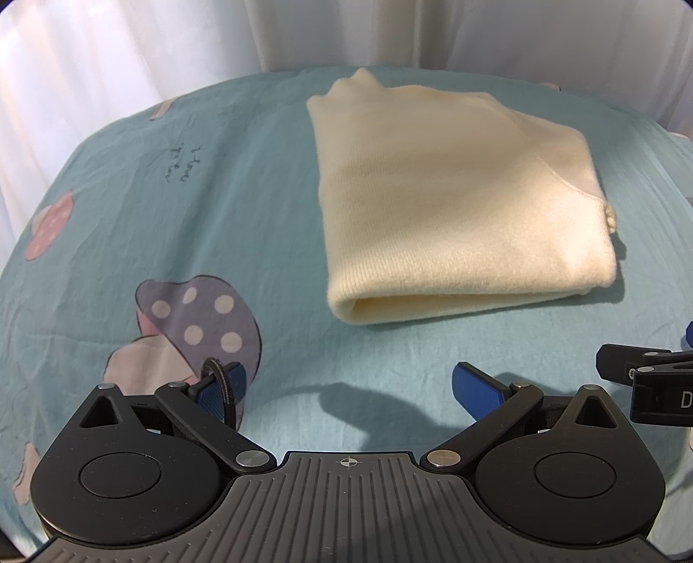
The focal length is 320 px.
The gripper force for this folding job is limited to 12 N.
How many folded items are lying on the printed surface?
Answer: There is one folded item on the surface.
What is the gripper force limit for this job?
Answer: 12 N
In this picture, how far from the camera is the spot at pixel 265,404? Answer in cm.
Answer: 18.4cm
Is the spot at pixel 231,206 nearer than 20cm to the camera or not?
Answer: no
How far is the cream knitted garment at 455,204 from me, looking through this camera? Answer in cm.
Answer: 19.5cm
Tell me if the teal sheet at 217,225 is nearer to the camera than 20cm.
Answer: no
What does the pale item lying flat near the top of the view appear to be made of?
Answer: Soft knitted fabric
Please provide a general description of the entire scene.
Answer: A folded cream textile item rests on a teal cloth decorated with printed shapes, some of which have polka dots. White curtain-like fabric hangs in the background. Dark gripper hardware with blue pads occupies the lower part of the view.
